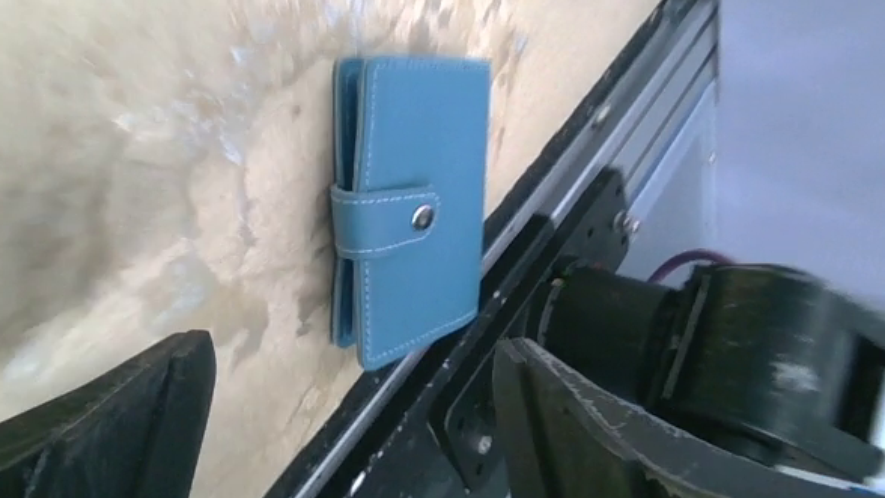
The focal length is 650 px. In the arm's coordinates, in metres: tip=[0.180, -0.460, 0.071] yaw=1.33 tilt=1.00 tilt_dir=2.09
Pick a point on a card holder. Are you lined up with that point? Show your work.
Card holder: pixel (410, 110)
Going straight down, the gripper lands at: (193, 291)
Error right in the image ≈ 0.071 m
Error up in the image ≈ 0.052 m
Image right, in the arm's axes = (cos(yaw), sin(yaw)) = (cos(1.33), sin(1.33)) = (0.238, 0.971)
Image up, in the arm's axes = (-sin(yaw), cos(yaw)) = (-0.971, 0.238)
Move = error right × image right + error up × image up = 0.071 × (0.238, 0.971) + 0.052 × (-0.971, 0.238) = (-0.034, 0.081) m
New position = tip + move = (0.180, -0.460) + (-0.034, 0.081) = (0.146, -0.379) m
Length of the move = √((-0.034)² + 0.081²) = 0.088 m
Lined up (within 0.02 m)? 0.088 ≥ 0.02, so no
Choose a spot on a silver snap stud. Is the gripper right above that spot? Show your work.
Silver snap stud: pixel (422, 218)
Going straight down, the gripper lands at: (193, 291)
Error right in the image ≈ 0.078 m
Error up in the image ≈ 0.015 m
Image right, in the arm's axes = (cos(yaw), sin(yaw)) = (cos(1.33), sin(1.33)) = (0.238, 0.971)
Image up, in the arm's axes = (-sin(yaw), cos(yaw)) = (-0.971, 0.238)
Move = error right × image right + error up × image up = 0.078 × (0.238, 0.971) + 0.015 × (-0.971, 0.238) = (0.004, 0.079) m
New position = tip + move = (0.180, -0.460) + (0.004, 0.079) = (0.184, -0.381) m
Length of the move = √(0.004² + 0.079²) = 0.079 m
Lined up (within 0.02 m)? 0.079 ≥ 0.02, so no
